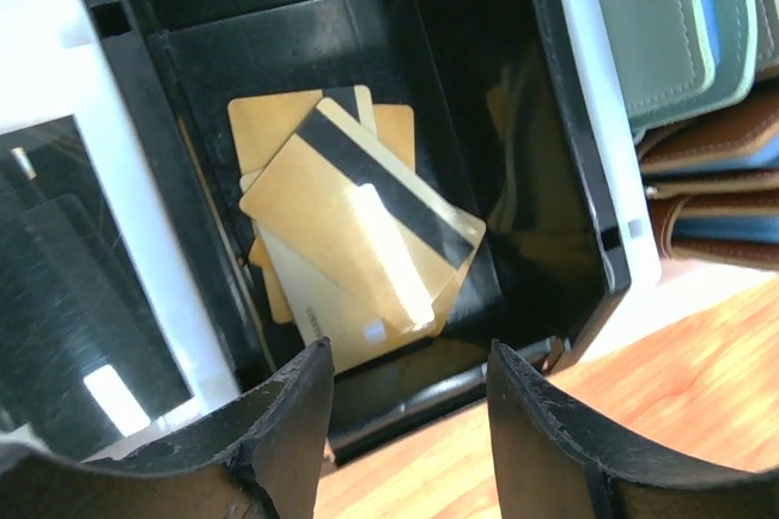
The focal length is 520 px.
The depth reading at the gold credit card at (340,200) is 20 cm.
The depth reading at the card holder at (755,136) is 14 cm.
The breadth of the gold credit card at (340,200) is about 5 cm.
